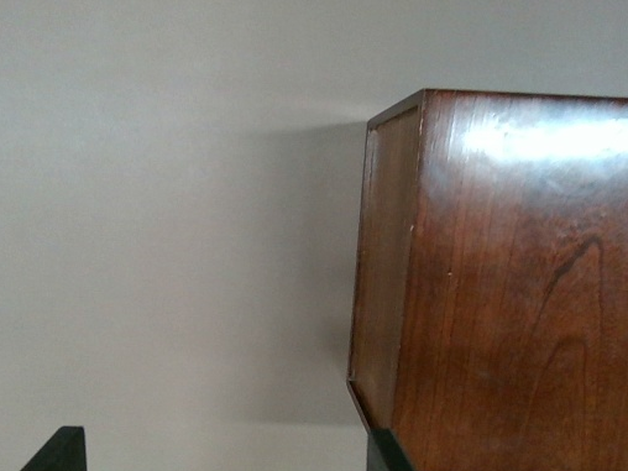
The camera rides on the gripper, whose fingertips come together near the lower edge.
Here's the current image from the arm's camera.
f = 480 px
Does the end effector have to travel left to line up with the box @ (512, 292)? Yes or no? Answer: No.
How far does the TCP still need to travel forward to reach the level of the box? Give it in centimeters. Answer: 25.2 centimetres.
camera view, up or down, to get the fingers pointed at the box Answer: Up.
